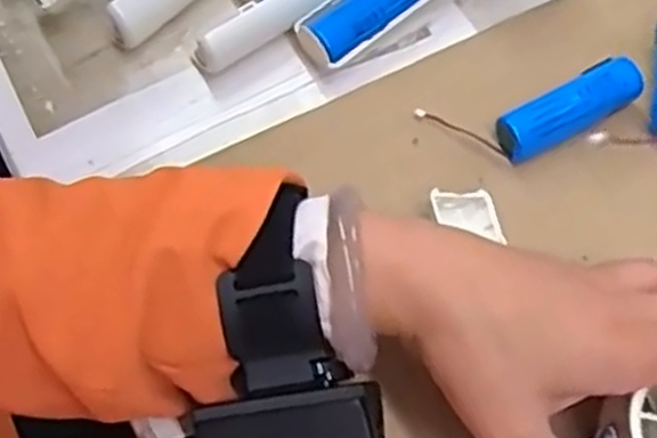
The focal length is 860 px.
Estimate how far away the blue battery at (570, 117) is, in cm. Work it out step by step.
Endpoints: (500, 149), (641, 72)
Real size ≈ 7.8 cm
Size in the image = sqrt((641 - 500)^2 + (149 - 72)^2) = 161 px
Distance from the camera = focal length * real size / size in the image = 860 * 7.8 / 161 = 41.7 cm
